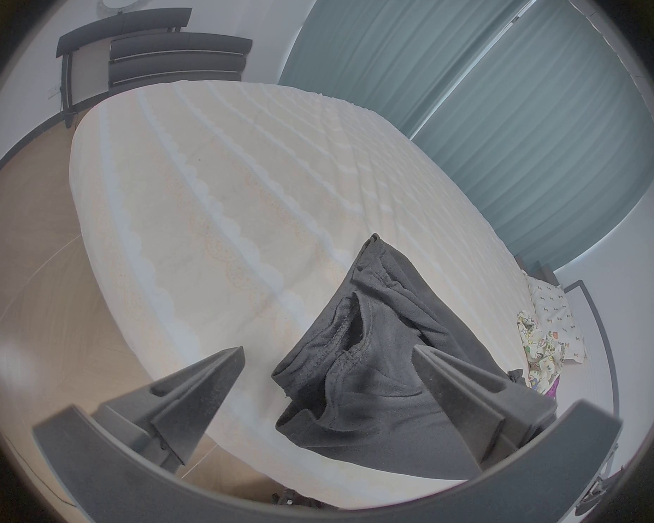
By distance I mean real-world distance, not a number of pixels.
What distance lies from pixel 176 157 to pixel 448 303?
0.415 meters

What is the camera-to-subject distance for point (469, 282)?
331 mm

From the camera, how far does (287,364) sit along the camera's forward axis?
0.371 feet

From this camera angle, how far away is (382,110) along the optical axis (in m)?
1.242

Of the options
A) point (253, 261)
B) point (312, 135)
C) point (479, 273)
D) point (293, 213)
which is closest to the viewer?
point (253, 261)

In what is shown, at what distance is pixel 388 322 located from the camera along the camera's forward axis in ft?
0.509

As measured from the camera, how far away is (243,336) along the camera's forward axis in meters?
0.112

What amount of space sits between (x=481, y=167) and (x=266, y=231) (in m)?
1.709

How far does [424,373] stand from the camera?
0.073m

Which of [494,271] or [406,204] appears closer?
[406,204]

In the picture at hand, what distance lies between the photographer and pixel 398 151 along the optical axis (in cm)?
60.3

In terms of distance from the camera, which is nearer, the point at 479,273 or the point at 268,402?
the point at 268,402

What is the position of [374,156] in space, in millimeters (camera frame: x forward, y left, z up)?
(422, -122, 269)

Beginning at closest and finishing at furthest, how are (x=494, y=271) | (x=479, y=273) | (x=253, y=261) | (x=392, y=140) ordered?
1. (x=253, y=261)
2. (x=479, y=273)
3. (x=494, y=271)
4. (x=392, y=140)

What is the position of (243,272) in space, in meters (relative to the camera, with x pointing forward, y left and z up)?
(0.134, 0.064, -0.009)

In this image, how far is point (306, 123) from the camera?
35.2 centimetres

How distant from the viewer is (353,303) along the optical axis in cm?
15.8

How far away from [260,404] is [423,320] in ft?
0.526

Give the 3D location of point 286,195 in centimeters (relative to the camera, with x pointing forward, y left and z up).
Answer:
(20.0, 4.6, 7.5)

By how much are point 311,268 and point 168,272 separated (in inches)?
4.57

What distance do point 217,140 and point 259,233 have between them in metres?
0.167

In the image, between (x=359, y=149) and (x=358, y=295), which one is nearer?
(x=358, y=295)

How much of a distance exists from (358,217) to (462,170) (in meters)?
1.552
